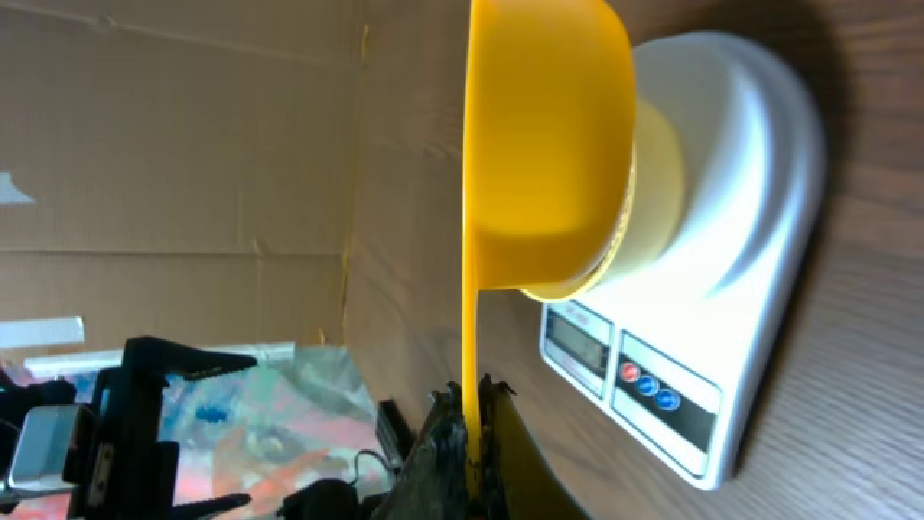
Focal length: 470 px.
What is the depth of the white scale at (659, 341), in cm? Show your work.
Actual span ≈ 21.4 cm
Edges: (624, 428), (752, 44)
Span in the image = sqrt((752 - 624)^2 + (428 - 44)^2) = 405 px
Depth = focal length * actual span / span in the image = 470 * 21.4 / 405 = 24.8 cm
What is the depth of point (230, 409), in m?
1.02
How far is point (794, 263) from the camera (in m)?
0.20
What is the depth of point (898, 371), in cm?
17.9
